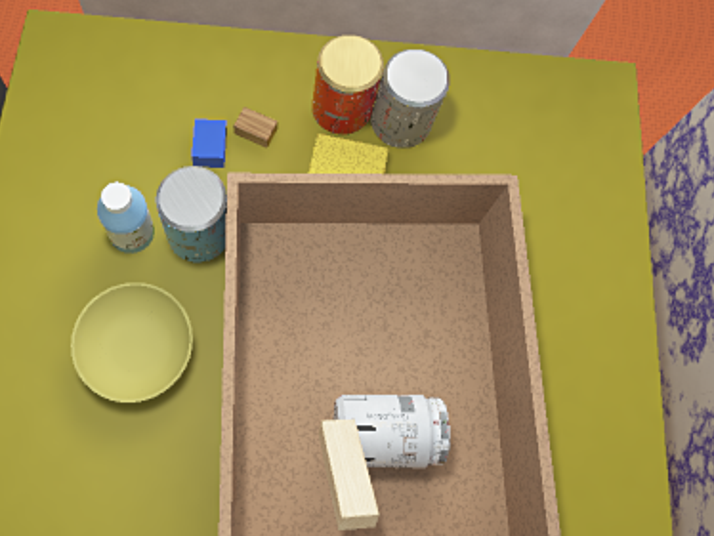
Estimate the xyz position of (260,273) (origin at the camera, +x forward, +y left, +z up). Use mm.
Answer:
(891, 111, -6)

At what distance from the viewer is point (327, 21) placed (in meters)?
1.255

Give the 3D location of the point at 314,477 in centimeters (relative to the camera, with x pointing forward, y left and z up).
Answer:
(83.2, 4.7, -21.7)

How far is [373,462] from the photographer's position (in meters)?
0.793

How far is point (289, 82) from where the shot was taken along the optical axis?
3.194 ft

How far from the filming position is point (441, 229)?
0.933 m

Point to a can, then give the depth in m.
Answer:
(346, 84), 0.856 m

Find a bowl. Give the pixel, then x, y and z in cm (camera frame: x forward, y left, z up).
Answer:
(132, 342), at (84.9, 24.8, -8.2)

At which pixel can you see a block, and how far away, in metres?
(348,475), 0.719 metres

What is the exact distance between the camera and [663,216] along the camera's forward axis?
1.223 metres

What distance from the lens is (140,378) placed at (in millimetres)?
837

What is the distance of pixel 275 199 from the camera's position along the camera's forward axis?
0.843 meters

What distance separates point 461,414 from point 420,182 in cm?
25.4

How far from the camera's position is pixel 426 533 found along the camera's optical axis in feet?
2.722

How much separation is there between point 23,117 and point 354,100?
40.8cm

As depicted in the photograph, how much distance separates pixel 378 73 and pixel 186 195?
0.255 meters
